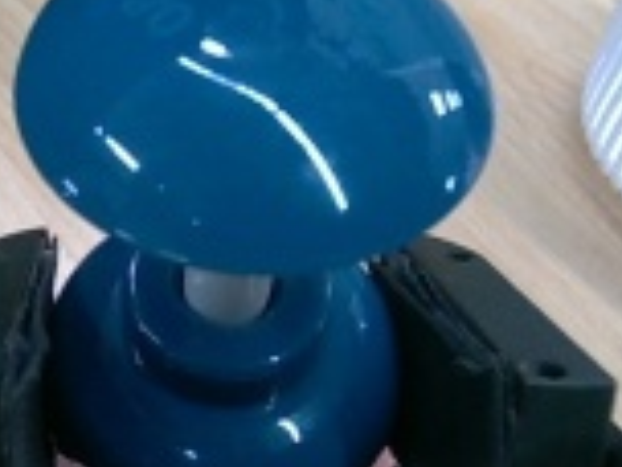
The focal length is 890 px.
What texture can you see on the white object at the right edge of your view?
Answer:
It has a ribbed surface with raised parallel ridges.
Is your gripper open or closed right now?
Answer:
It is open, with its two black jaws spread apart on either side of an object's base.
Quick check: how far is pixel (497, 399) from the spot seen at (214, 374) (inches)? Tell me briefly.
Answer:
Pixel (497, 399) and the spot seen at (214, 374) are 0.9 inches apart.
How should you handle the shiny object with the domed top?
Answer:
Grip its rounded lower part gently but firmly, because the smooth, glossy surface could be slippery.
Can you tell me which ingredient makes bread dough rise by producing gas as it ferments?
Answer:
Yeast
